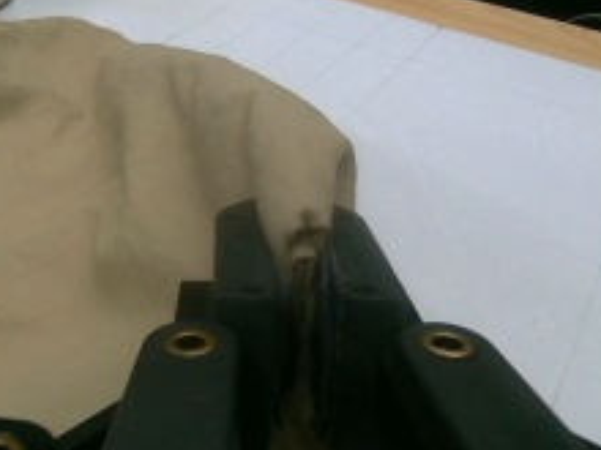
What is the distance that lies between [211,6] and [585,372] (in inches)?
11.40

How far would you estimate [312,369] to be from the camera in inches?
3.45

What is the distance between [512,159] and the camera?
0.882ft

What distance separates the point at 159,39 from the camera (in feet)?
1.085

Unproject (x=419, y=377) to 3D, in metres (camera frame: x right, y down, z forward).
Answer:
(0.013, 0.017, 0.066)

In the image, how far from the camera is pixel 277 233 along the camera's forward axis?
96mm

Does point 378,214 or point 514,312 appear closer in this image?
point 514,312

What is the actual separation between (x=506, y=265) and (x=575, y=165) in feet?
0.252

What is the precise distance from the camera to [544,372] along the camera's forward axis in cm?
18.9

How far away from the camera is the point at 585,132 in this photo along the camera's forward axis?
0.289 m

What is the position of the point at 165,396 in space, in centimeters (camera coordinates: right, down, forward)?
(-1.4, 1.8, 6.0)

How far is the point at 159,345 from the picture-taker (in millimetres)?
68

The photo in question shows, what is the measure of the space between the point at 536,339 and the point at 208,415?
6.49 inches

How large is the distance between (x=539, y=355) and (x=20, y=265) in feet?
0.533

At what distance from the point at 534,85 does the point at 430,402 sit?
0.290 metres

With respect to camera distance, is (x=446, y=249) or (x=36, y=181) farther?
(x=446, y=249)

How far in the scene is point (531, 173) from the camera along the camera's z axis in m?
0.263

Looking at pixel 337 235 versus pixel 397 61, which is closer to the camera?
pixel 337 235

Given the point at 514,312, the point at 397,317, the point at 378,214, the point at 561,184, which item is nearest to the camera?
the point at 397,317

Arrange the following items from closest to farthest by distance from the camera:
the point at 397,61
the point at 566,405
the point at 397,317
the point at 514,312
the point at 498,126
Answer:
the point at 397,317 → the point at 566,405 → the point at 514,312 → the point at 498,126 → the point at 397,61

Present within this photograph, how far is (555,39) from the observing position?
1.317 feet

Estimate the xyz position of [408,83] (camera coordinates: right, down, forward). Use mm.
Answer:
(54, -72, 311)

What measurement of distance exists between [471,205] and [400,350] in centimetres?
18.4
